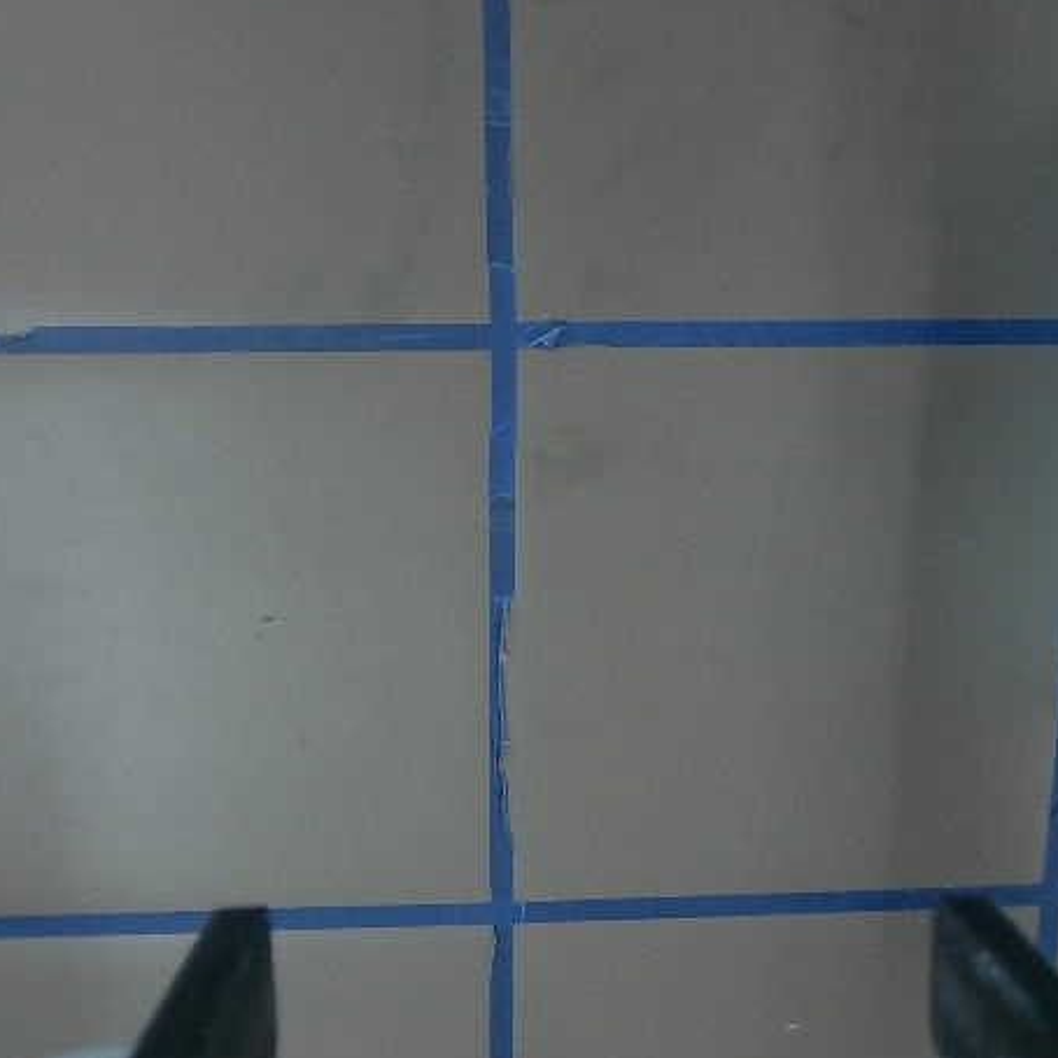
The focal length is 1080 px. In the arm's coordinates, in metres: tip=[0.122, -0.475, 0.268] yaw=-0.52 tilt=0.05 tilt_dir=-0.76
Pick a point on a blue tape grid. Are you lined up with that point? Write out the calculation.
Blue tape grid: at (506, 334)
Spot straight below the gripper: (513, 595)
Error right in the image ≈ 0.000 m
Error up in the image ≈ 0.103 m
Image right, in the arm's axes = (cos(yaw), sin(yaw)) = (cos(-0.52), sin(-0.52)) = (0.868, -0.497)
Image up, in the arm's axes = (-sin(yaw), cos(yaw)) = (0.497, 0.868)
Move = error right * image right + error up * image up = 0.000 * (0.868, -0.497) + 0.103 * (0.497, 0.868) = (0.051, 0.089) m
Goal = tip + move = (0.122, -0.475) + (0.051, 0.089) = (0.173, -0.386) m
Distance to move = sqrt(0.051^2 + 0.089^2) = 0.103 m
Lined up (within 0.02 m)? 0.103 >= 0.02, so no
